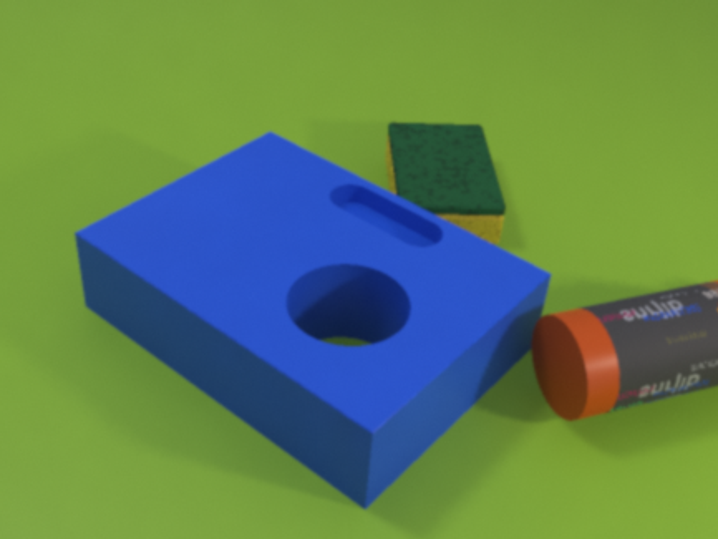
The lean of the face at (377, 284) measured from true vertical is 0°.
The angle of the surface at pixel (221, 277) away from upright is 90°.
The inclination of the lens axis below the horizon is 39°.
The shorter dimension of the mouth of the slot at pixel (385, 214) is 2 cm.
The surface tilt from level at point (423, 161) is 0°.
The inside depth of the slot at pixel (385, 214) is 1 cm.
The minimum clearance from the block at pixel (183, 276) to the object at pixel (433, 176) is 2 cm.
